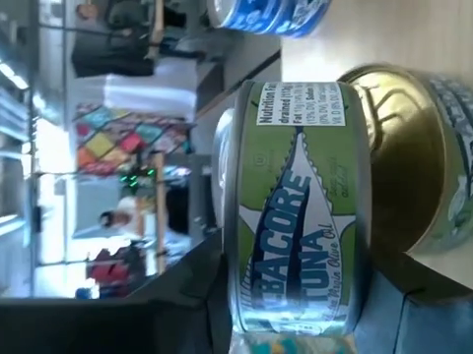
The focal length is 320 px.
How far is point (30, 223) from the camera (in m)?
3.83
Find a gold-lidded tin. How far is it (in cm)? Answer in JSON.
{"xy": [439, 163], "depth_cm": 10.4}
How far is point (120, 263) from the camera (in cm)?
360.5
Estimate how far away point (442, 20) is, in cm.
13.8
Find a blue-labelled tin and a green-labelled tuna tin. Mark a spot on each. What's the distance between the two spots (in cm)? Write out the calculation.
Blue-labelled tin: pixel (283, 18), depth ≈ 21.1 cm
Green-labelled tuna tin: pixel (297, 160), depth ≈ 7.9 cm
Difference across the image ≈ 10.3 cm
Depth difference = 21.1 - 7.9 = 13.2 cm
Straight-line distance = sqrt(difference across the image^2 + depth difference^2) = sqrt(10.3^2 + 13.2^2) = 16.7 cm
